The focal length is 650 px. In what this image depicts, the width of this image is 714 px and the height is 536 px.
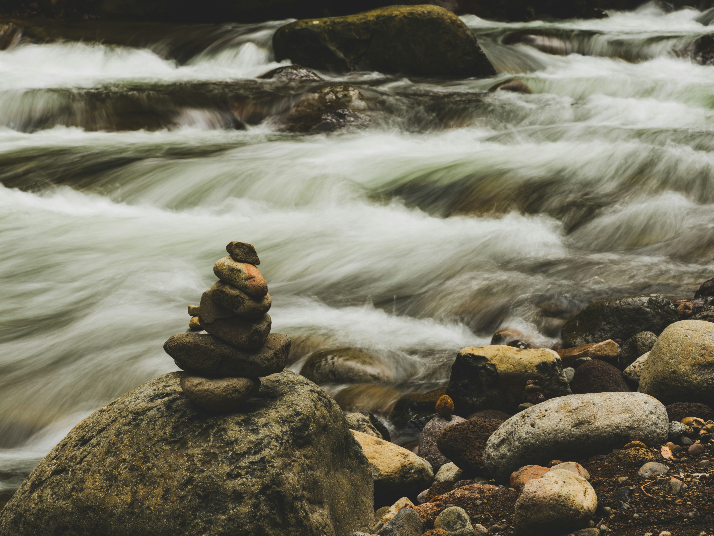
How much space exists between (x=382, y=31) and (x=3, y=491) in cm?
1250

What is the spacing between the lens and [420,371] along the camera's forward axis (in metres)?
5.43

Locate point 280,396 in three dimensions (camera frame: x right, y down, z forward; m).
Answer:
(-0.36, 0.60, 3.08)

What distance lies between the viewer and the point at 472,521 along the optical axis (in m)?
2.97

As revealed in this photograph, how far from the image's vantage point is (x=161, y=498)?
2.68 m

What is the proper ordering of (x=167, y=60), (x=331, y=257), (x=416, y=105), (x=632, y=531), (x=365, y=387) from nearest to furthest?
(x=632, y=531), (x=365, y=387), (x=331, y=257), (x=416, y=105), (x=167, y=60)

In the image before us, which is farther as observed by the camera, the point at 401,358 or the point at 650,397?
the point at 401,358

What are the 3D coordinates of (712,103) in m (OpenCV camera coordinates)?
(6.80, -3.15, 12.27)

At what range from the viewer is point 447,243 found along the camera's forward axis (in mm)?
7899

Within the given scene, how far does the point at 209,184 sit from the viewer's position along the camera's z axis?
9.56 meters

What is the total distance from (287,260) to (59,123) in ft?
22.1

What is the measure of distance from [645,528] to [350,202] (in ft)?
22.8

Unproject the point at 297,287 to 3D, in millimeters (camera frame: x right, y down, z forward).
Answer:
(-649, 208, 7142)

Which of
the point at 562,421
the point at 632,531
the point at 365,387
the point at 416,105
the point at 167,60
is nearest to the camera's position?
the point at 632,531

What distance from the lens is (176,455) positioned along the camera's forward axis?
2.76 metres

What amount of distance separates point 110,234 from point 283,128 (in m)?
4.42

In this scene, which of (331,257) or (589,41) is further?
(589,41)

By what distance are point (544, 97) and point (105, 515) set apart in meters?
12.2

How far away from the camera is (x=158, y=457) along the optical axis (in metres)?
2.77

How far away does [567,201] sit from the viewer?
8727 mm

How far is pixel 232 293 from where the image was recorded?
112 inches

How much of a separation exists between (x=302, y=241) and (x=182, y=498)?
556cm

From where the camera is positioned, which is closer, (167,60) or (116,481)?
(116,481)
